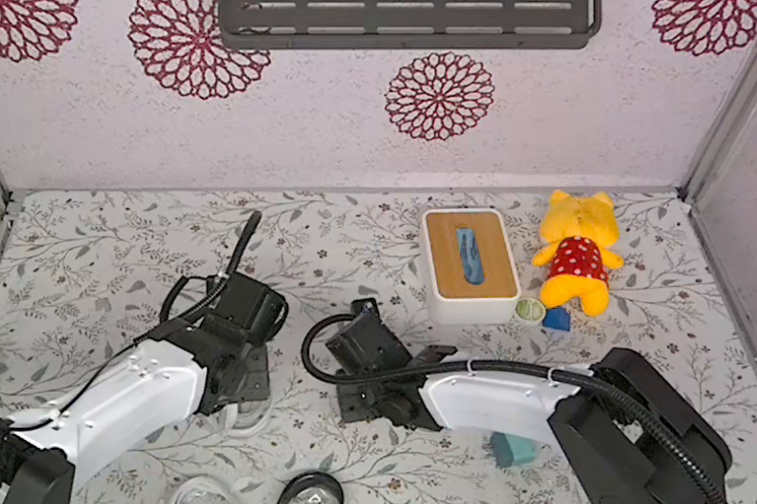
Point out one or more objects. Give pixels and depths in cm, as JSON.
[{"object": "yellow plush bear toy", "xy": [577, 257], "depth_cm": 106.4}]
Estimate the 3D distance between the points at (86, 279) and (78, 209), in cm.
15.7
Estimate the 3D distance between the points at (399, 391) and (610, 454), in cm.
24.2
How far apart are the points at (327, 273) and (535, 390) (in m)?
0.57
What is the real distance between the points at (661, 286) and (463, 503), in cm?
48.5
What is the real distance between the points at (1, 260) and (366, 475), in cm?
67.1
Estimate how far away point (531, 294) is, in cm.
110.2
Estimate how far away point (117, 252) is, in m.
1.16
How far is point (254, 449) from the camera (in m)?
0.95
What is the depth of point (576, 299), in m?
1.08
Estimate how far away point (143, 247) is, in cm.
116.8
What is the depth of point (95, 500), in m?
0.90
